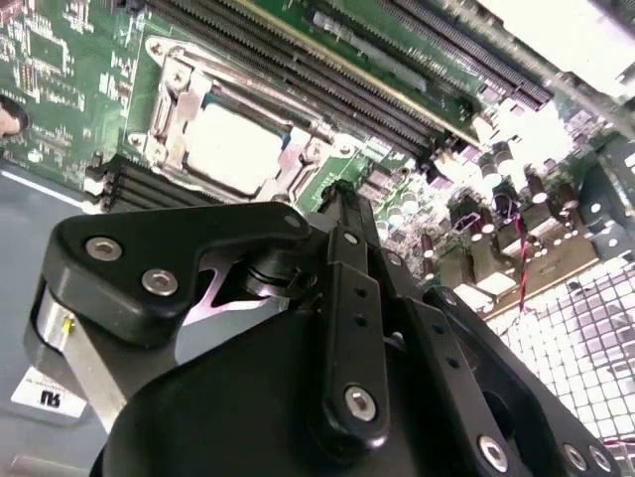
How far from the spot at 142,351 is the cpu at 235,149? Answer in a sentence. Answer: I'd say 13.6 cm.
What depth does the camera see the cpu at 235,149 at? Answer in a sentence. Answer: The depth is 19.3 cm.
Estimate depth: the spot at 142,351. Answer in a sentence. Answer: It's about 7.3 cm away.
